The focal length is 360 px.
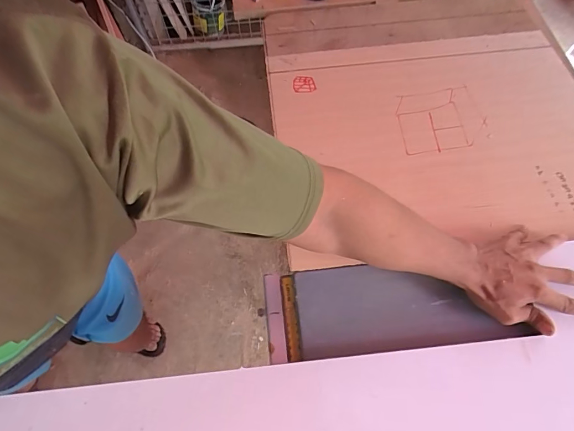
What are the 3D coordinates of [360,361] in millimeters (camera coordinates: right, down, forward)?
(90, 178, 454)

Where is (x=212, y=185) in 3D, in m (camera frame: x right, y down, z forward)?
(-0.049, -0.020, 0.235)

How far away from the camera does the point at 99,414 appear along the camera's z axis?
0.435 m

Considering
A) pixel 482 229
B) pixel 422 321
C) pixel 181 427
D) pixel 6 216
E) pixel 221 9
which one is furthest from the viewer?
pixel 221 9

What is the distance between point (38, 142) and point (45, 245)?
0.077m

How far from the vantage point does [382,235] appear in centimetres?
35.6

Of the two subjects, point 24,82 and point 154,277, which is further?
point 154,277

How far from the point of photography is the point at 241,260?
54.87 inches

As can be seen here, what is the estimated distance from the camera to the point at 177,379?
1.465 ft

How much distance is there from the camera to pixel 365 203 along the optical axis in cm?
33.4

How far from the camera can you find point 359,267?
0.528 meters

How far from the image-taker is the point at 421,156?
605mm

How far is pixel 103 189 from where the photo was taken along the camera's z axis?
19.2 cm

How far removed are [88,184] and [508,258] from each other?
0.491 metres

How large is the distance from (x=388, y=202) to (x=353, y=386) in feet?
0.783

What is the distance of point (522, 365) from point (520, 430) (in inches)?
2.80

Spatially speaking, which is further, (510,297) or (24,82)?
(510,297)

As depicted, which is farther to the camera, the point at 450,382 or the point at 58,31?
the point at 450,382

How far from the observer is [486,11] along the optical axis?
77.5 centimetres

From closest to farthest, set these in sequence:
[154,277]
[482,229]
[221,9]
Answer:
1. [482,229]
2. [154,277]
3. [221,9]

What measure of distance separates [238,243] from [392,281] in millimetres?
958

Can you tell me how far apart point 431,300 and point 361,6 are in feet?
2.065

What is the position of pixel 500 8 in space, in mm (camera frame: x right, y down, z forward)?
(456, -443, 760)
